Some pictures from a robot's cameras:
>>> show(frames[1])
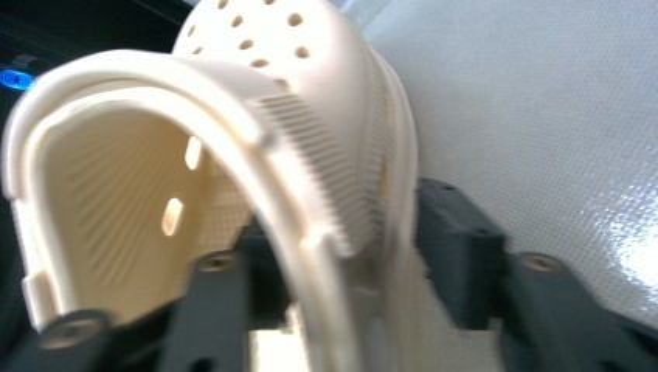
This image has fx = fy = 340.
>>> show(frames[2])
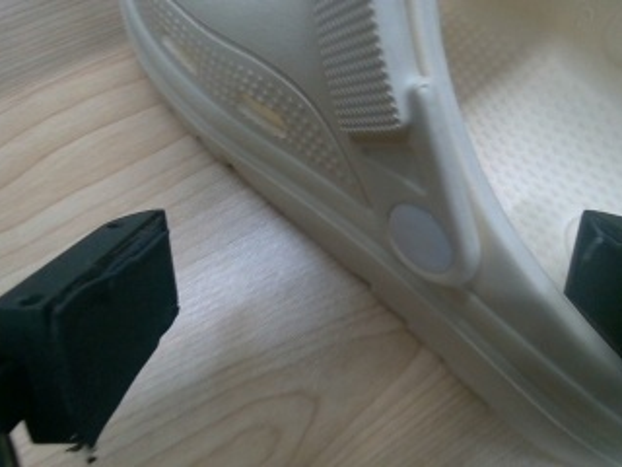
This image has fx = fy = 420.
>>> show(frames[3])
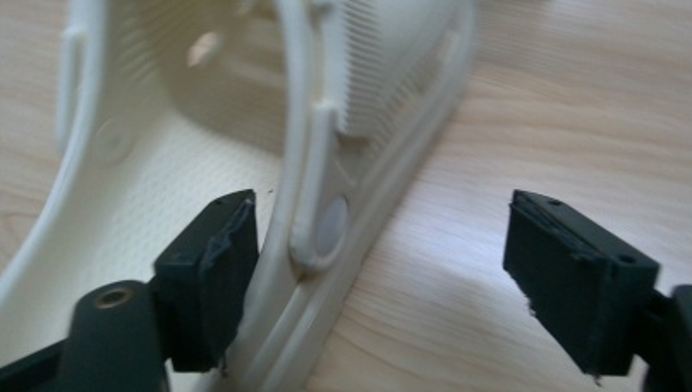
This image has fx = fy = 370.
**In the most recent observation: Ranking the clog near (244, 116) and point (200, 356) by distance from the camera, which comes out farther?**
The clog near (244, 116).

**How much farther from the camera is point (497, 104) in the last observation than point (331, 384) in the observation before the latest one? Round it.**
4 cm.

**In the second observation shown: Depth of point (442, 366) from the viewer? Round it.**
Approximately 13 cm.

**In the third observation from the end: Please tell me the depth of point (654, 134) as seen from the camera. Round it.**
Approximately 10 cm.

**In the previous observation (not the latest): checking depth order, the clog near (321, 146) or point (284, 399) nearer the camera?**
The clog near (321, 146).

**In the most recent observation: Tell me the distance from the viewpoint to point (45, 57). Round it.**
Approximately 23 cm.

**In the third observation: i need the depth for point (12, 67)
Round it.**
Approximately 23 cm.

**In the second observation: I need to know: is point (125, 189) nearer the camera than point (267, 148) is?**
No.

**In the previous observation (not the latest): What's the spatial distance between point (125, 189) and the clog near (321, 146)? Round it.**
Approximately 8 cm.

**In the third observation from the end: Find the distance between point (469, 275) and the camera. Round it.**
Approximately 7 cm.

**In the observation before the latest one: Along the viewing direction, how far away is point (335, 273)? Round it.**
Approximately 14 cm.

